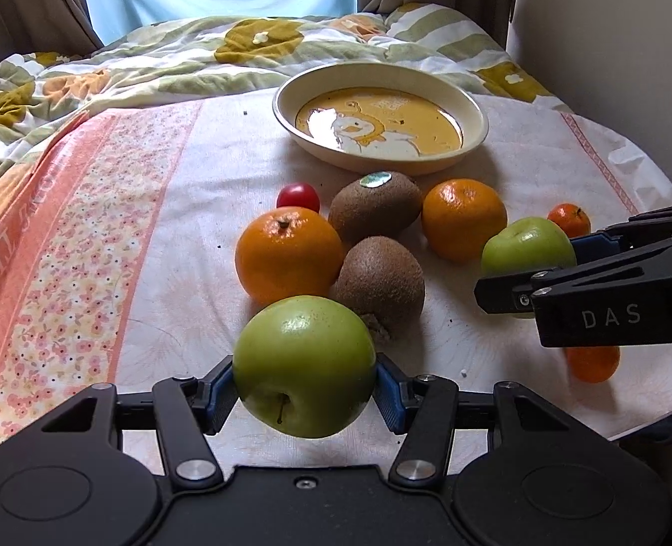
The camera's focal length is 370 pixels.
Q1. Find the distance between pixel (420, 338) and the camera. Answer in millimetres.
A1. 212 millimetres

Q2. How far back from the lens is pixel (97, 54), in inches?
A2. 41.3 inches

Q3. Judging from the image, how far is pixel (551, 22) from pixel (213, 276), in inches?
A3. 53.2 inches

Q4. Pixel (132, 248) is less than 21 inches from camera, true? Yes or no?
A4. yes

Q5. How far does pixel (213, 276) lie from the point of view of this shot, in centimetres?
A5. 23.6 centimetres

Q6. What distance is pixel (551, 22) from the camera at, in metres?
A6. 0.888 metres

